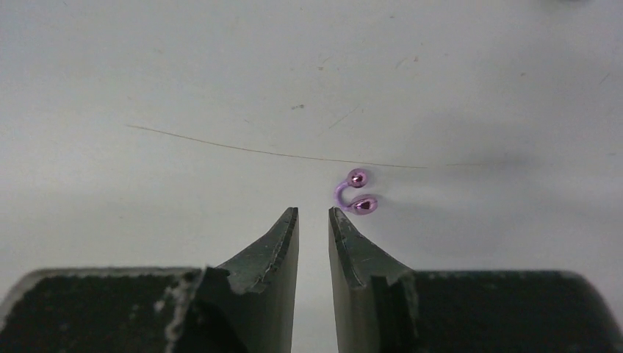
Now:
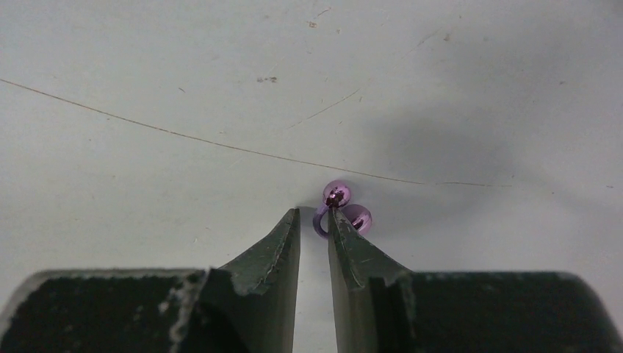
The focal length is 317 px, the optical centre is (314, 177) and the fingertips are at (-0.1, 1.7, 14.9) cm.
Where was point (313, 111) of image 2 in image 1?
[330, 123]
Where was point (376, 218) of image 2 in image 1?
[392, 197]
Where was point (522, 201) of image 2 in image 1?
[522, 175]
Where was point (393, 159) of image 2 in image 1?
[396, 150]
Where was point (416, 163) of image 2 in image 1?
[416, 151]
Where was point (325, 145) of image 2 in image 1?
[343, 146]
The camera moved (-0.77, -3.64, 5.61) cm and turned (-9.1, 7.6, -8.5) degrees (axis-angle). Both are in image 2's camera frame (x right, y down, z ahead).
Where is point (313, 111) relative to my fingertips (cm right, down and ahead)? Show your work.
Same point in image 1: (330, 123)
Lens distortion: small
With the camera's turn undone = (330, 123) rotated by (9.1, -7.6, 8.5) degrees = (300, 69)
Shift in y = 69 - 111 = -42 px
Pixels from centre = 69 - 177 = -108 px
Depth = (focal length * move down - pixels from centre * move ahead) / shift = (317 * (-3.64) - (-108) * 5.61) / (-42) = (-1153.88 - (-605.88)) / (-42) = -548 / (-42) = 13.0 cm
Right of the camera = (x - centre x) * depth / focal length = (313 - 314) * 13.0 / 317 = 0.0 cm
Down from the camera = (y - centre y) * depth / focal length = (111 - 177) * 13.0 / 317 = -2.7 cm
From the fingertips = (right, down, depth) - fingertips = (0.0, -2.7, 13.0) - (-0.1, 1.7, 14.9) = (0.1, -4.4, -1.9) cm
Between the fingers? no
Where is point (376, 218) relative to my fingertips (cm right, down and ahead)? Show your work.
Same point in image 1: (392, 197)
Lens distortion: small
With the camera's turn undone = (392, 197) rotated by (9.1, -7.6, 8.5) degrees = (349, 155)
Shift in y = 155 - 218 = -63 px
Pixels from centre = 155 - 177 = -22 px
Depth = (focal length * move down - pixels from centre * move ahead) / shift = (317 * (-3.64) - (-22) * 5.61) / (-63) = (-1153.88 - (-123.42)) / (-63) = -1030.46 / (-63) = 16.4 cm
Right of the camera = (x - centre x) * depth / focal length = (376 - 314) * 16.4 / 317 = 3.2 cm
Down from the camera = (y - centre y) * depth / focal length = (218 - 177) * 16.4 / 317 = 2.1 cm
From the fingertips = (right, down, depth) - fingertips = (3.2, 2.1, 16.4) - (-0.1, 1.7, 14.9) = (3.3, 0.4, 1.5) cm
Between the fingers? maybe
